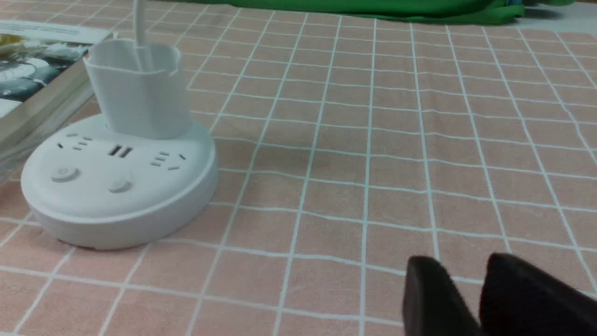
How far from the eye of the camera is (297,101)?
41.1cm

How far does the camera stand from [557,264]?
10.69 inches

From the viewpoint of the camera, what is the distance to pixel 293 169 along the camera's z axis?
0.335 meters

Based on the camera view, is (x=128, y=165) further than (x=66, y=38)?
No

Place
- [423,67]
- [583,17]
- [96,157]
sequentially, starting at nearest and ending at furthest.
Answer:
[96,157]
[423,67]
[583,17]

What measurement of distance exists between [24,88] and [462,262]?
346mm

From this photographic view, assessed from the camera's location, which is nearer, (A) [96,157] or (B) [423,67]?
(A) [96,157]

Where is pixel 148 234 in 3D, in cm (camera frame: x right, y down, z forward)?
(-9.6, 4.0, 27.2)

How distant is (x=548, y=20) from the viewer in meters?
0.576

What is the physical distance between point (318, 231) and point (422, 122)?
0.167 metres

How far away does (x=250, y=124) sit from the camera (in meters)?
0.379

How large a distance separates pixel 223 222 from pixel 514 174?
23.0 centimetres

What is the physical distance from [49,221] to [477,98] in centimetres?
38.5

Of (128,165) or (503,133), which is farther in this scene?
(503,133)

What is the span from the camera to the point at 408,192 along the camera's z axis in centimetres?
31.9

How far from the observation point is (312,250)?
10.82 inches

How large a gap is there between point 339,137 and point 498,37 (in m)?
0.302

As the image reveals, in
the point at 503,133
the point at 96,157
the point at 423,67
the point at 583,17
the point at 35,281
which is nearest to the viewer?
the point at 35,281

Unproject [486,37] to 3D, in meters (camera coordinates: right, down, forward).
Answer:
(0.235, -0.170, 0.532)

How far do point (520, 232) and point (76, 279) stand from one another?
289 millimetres

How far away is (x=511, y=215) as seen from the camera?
0.993ft

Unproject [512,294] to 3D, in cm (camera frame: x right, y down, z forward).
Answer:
(5.5, 3.1, 10.9)

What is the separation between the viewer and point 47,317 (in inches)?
9.33
